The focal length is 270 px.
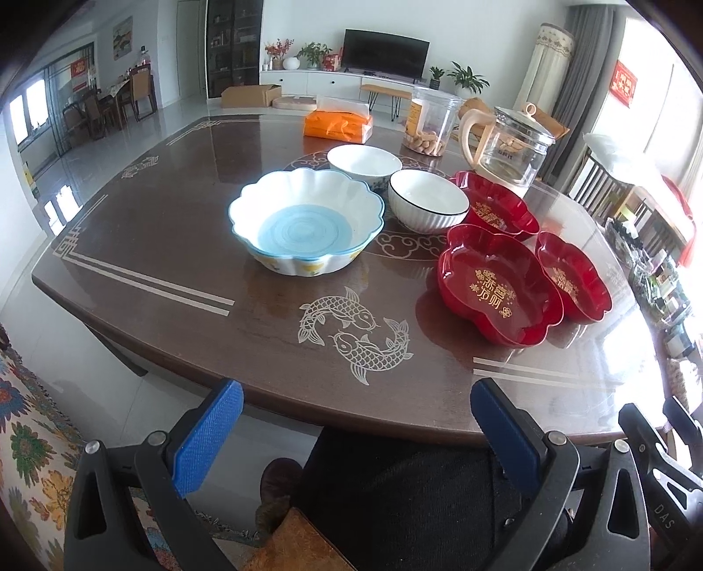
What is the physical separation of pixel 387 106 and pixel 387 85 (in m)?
0.238

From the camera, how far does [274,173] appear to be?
1.030 ft

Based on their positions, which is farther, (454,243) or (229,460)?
(229,460)

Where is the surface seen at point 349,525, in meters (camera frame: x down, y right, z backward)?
(0.188, -0.005, -0.171)

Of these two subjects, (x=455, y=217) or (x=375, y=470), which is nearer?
(x=375, y=470)

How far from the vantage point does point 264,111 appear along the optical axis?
208.8 centimetres

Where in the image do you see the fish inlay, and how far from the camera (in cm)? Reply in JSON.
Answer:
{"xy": [360, 316], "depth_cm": 26.9}

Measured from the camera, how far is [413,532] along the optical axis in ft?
0.537

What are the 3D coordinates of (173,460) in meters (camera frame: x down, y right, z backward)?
(0.045, -0.052, -0.054)

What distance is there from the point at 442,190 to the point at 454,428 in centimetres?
31.2

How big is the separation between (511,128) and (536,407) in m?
0.513

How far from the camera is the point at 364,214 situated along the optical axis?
316 mm

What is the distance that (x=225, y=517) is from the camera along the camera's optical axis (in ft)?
1.588

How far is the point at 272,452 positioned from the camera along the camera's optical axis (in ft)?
2.071

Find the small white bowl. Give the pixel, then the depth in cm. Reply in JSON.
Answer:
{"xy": [365, 163], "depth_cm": 39.6}

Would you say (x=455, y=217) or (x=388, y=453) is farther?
(x=455, y=217)

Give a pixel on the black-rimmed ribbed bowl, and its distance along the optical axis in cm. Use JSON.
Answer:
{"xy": [429, 200], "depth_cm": 35.9}

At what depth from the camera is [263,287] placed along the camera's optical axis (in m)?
0.275

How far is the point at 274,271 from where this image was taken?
0.287m

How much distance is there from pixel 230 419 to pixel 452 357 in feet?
0.723

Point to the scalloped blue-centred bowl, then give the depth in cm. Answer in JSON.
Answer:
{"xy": [306, 222], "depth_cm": 32.7}

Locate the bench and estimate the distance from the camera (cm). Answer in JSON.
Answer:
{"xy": [386, 91], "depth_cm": 201.1}
